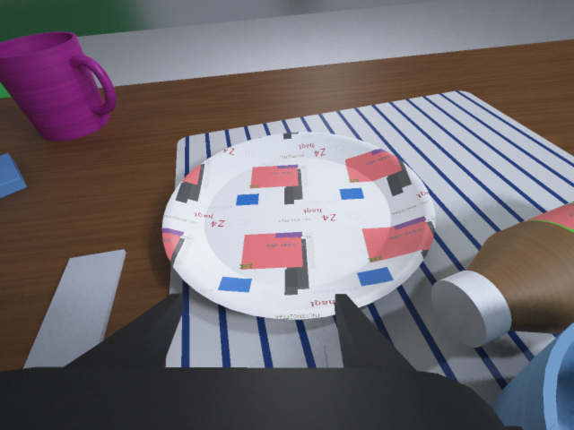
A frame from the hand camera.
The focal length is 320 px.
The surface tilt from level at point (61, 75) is 87°.
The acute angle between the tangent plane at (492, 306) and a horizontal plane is 31°.
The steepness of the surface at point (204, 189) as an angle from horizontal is 25°.
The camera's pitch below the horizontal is 44°.
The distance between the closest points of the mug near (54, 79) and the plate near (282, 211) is 0.142m.
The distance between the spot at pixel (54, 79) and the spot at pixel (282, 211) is 0.257m.
